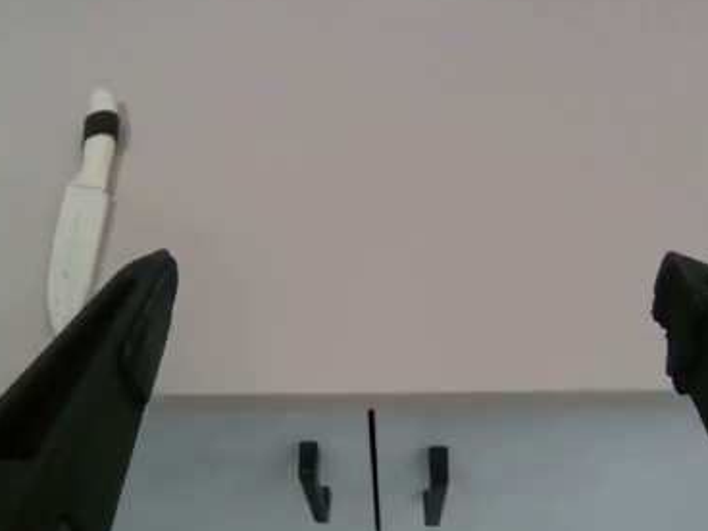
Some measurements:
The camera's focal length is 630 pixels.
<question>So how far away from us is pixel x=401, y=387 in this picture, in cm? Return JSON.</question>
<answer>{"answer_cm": 29.6}</answer>
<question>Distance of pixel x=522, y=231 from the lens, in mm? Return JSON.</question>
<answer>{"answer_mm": 353}</answer>
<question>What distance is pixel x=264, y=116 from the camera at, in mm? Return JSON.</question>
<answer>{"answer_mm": 426}</answer>
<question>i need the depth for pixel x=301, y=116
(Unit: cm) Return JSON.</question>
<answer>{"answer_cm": 42.4}</answer>
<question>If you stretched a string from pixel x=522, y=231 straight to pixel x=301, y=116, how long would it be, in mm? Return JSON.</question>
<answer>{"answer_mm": 168}</answer>
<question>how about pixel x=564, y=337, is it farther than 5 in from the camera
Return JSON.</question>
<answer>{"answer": true}</answer>
